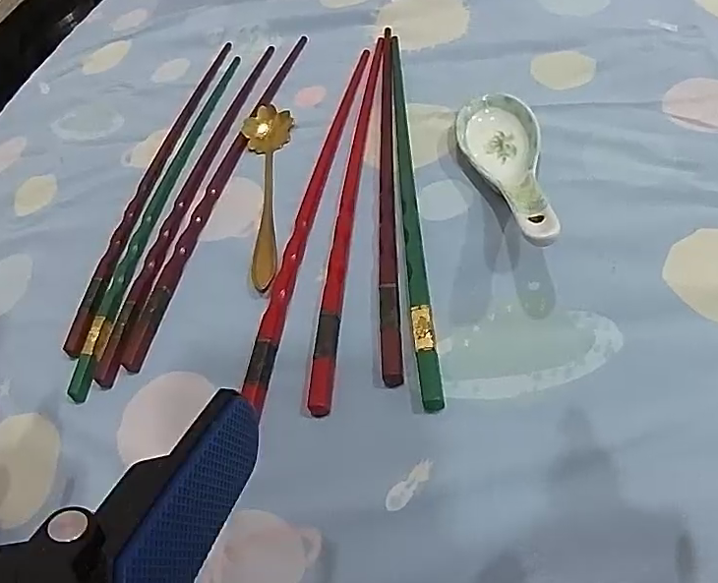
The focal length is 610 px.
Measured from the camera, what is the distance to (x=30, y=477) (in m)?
0.221

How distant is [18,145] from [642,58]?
1.358ft

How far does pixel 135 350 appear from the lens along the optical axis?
0.793 feet

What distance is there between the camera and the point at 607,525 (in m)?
0.161

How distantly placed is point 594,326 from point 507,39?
0.196 meters

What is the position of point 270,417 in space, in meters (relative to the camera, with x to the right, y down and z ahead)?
(-0.032, 0.044, 0.213)

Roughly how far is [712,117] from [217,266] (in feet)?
0.787

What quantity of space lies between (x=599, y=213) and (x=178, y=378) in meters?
0.180

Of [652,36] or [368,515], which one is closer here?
[368,515]

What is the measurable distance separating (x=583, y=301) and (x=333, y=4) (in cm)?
29.0

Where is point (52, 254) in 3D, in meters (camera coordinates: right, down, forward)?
(-0.167, -0.015, 0.299)

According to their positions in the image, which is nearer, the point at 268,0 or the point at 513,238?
the point at 513,238

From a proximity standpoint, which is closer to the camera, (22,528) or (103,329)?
(22,528)

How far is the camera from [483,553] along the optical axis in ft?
0.549

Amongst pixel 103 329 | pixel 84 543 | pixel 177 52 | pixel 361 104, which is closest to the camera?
pixel 84 543

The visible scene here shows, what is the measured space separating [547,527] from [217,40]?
14.55 inches

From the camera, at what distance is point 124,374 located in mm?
242

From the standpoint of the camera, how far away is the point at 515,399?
19.4 centimetres

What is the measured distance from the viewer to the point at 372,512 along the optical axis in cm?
18.3

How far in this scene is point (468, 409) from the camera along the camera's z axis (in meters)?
0.196

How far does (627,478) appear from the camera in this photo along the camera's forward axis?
0.168 m

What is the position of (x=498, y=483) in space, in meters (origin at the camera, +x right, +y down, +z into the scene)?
(0.040, 0.060, 0.179)

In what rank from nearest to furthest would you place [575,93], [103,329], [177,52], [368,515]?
[368,515], [103,329], [575,93], [177,52]
